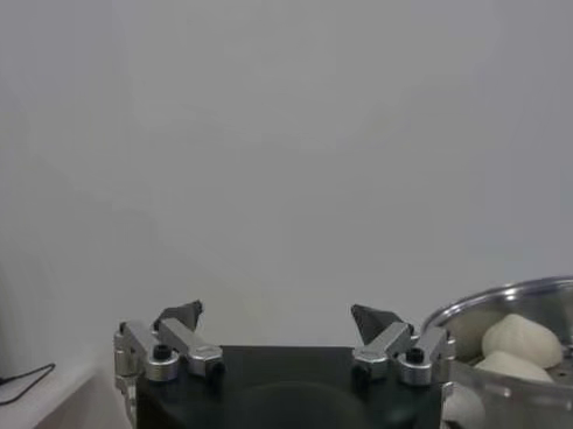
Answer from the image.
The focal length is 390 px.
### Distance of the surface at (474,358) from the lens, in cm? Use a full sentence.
Looking through the camera, the surface at (474,358) is about 48.6 cm away.

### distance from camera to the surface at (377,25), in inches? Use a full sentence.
The surface at (377,25) sits 25.2 in from the camera.

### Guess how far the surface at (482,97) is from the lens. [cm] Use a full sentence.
The camera sees the surface at (482,97) at a depth of 65.0 cm.

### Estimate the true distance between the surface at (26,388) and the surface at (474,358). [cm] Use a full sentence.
The Euclidean distance from the surface at (26,388) to the surface at (474,358) measures 64.1 cm.

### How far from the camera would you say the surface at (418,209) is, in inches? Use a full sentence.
The camera is separated from the surface at (418,209) by 26.0 in.

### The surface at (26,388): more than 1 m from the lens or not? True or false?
False

